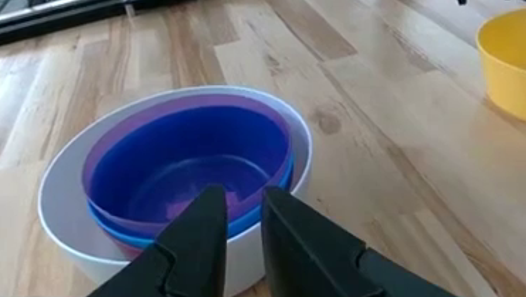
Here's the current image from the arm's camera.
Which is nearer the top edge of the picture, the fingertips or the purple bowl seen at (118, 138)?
The purple bowl seen at (118, 138) is closer to the top edge than the fingertips.
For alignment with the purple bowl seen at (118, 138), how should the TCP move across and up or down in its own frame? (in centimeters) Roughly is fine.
The in-plane displacement from the gripper axis to the purple bowl seen at (118, 138) amounts to 7 centimeters left and 5 centimeters down.
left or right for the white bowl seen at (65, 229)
With the gripper as reference, the white bowl seen at (65, 229) sits to the left.
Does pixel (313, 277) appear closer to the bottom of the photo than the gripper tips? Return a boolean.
True.
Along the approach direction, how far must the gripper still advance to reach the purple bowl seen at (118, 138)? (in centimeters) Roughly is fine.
The fingertips would come level with the purple bowl seen at (118, 138) after a forward move of 19 centimeters.
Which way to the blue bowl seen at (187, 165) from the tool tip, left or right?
In this image, the blue bowl seen at (187, 165) sits on the gripper's left.
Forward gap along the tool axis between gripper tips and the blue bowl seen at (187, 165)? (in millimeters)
The forward distance from the fingertips along the approach axis to the blue bowl seen at (187, 165) is 208 millimeters.
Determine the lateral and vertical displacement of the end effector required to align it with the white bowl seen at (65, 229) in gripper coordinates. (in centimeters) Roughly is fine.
To center the white bowl seen at (65, 229) on the tool axis, the gripper moves 9 centimeters left and 8 centimeters down.
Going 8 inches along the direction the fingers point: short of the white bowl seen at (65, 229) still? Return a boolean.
false
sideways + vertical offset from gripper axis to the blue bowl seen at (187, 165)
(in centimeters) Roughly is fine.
In the tool frame, pointing the fingers straight at the blue bowl seen at (187, 165) calls for a shift of 2 centimeters left and 8 centimeters down.
